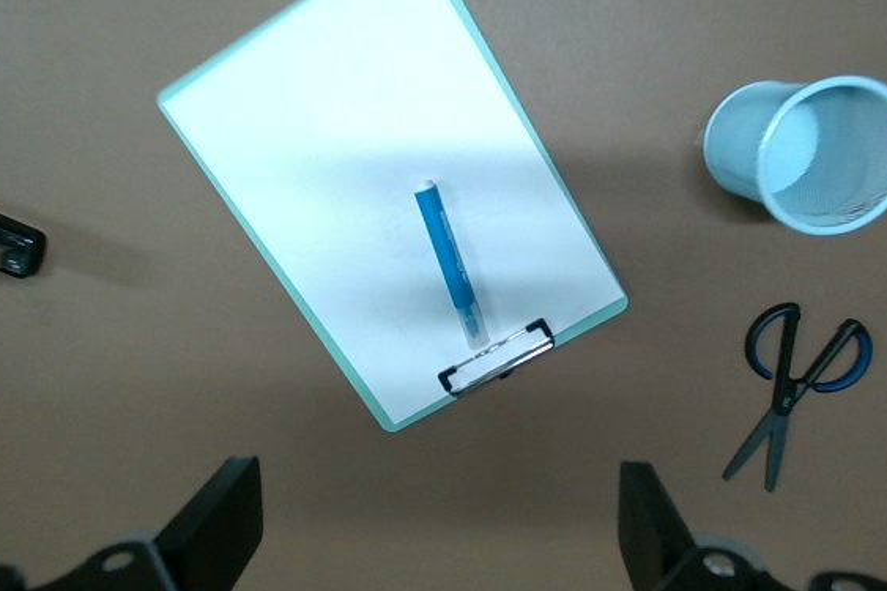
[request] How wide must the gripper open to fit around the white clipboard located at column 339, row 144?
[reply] 22.2cm
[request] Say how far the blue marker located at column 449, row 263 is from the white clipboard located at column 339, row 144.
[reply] 11.7cm
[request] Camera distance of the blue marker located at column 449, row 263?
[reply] 44.5cm
